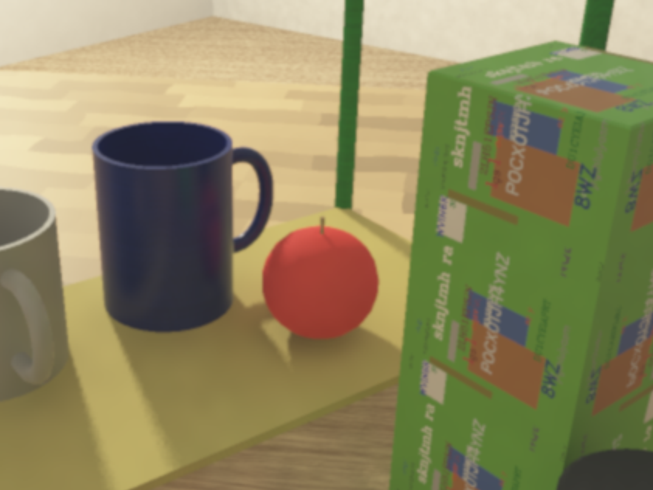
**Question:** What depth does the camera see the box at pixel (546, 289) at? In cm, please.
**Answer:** 28.6

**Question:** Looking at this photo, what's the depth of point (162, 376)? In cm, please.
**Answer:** 47.4

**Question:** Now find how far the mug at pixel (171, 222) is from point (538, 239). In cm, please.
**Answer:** 25.1

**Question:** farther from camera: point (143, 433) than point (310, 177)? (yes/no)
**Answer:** no

